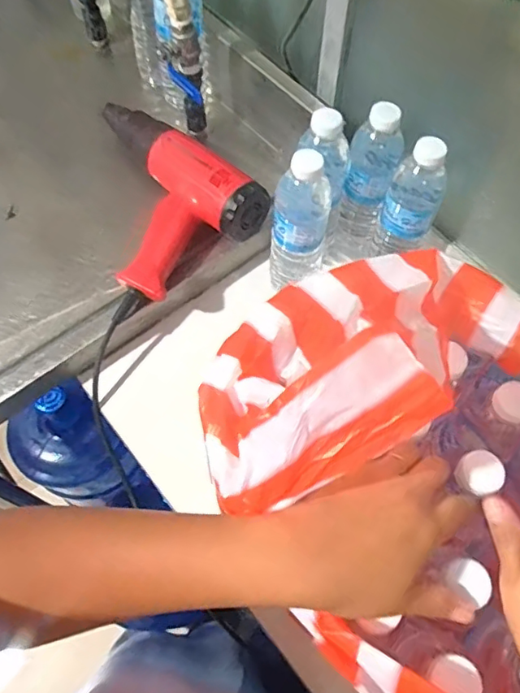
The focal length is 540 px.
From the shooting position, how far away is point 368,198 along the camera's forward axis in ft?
2.033

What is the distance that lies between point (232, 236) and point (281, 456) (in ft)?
1.336

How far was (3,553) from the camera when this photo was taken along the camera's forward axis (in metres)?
0.301

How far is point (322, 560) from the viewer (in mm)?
292

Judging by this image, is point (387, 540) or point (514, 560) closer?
point (387, 540)

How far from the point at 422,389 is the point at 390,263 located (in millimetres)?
196

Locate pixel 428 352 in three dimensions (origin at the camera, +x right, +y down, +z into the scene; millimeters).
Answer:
(94, 3, 295)

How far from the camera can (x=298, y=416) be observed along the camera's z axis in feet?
0.935

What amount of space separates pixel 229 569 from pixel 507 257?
1.668ft

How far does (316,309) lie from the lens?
42.5 centimetres

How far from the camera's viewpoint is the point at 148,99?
83.5 cm

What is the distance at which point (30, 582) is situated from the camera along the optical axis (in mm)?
298

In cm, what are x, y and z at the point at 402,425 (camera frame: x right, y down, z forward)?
(7.7, 4.2, 28.4)

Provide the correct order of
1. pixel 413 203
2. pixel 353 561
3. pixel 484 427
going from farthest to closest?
pixel 413 203, pixel 484 427, pixel 353 561

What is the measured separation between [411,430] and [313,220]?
0.325 metres

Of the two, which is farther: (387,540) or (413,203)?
(413,203)

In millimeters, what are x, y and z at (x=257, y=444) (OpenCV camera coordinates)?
(-1, 57, 312)

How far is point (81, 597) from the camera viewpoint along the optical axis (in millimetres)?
301

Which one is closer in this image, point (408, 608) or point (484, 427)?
point (408, 608)

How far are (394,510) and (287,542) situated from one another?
66 mm

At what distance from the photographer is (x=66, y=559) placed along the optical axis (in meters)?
0.302

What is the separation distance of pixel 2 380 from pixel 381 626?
0.457 metres

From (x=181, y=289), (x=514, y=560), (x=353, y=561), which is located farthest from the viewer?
(x=181, y=289)
